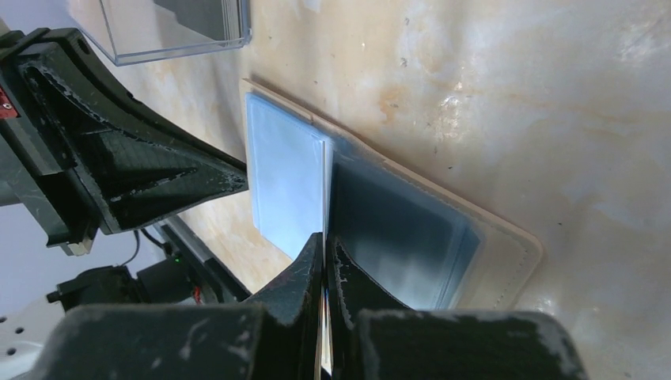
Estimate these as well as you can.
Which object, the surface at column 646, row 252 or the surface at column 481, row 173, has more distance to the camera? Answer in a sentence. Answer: Of the two, the surface at column 646, row 252 and the surface at column 481, row 173, the farther is the surface at column 481, row 173.
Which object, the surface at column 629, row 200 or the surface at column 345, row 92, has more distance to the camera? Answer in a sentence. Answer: Of the two, the surface at column 629, row 200 and the surface at column 345, row 92, the farther is the surface at column 345, row 92.
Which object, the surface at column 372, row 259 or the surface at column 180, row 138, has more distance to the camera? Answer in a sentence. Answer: Of the two, the surface at column 372, row 259 and the surface at column 180, row 138, the farther is the surface at column 180, row 138.
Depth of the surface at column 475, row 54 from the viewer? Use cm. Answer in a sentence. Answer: The distance between the lens and the surface at column 475, row 54 is 9.3 cm.
